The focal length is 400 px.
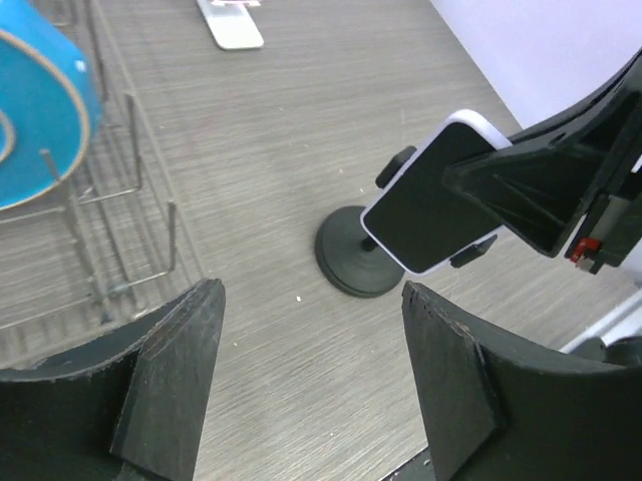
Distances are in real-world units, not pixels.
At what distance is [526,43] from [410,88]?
24.3cm

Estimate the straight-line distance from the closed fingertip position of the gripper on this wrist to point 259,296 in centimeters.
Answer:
26.5

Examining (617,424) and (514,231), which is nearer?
(617,424)

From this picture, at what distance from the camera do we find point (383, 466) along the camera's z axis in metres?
0.372

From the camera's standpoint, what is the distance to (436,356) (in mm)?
109

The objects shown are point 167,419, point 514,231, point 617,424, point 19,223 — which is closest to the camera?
point 617,424

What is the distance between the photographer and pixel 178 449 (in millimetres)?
101

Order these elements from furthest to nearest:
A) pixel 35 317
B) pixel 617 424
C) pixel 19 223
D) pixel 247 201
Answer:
pixel 247 201 > pixel 19 223 > pixel 35 317 > pixel 617 424

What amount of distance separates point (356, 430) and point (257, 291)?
167 mm

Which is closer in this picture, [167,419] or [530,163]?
[167,419]

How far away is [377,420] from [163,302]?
9.41 inches

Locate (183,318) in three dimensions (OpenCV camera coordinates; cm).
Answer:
(-3.7, 2.0, 10.5)

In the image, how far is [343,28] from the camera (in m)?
0.633

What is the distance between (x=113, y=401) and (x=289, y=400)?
0.324 m

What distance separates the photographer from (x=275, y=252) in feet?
1.413

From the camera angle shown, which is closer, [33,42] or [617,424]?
[617,424]

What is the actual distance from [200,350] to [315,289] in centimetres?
31.0

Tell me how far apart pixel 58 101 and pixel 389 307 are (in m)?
0.356

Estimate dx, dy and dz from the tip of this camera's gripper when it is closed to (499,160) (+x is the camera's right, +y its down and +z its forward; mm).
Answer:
(98, -62, 59)

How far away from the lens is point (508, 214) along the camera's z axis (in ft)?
0.733

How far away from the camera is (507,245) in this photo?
1.790ft

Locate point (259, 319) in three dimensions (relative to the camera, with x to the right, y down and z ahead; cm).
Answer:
(-6.3, 7.7, 39.5)

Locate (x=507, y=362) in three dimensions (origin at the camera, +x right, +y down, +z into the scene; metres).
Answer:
(0.035, 0.022, 0.073)

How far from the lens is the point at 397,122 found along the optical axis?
58.0 cm

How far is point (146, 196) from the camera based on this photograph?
16.21 inches

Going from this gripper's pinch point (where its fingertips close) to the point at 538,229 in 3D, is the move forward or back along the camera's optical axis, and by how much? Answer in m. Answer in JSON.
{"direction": "forward", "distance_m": 0.062}

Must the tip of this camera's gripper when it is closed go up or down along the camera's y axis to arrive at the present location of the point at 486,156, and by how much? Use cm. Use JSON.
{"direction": "up", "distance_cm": 6.7}
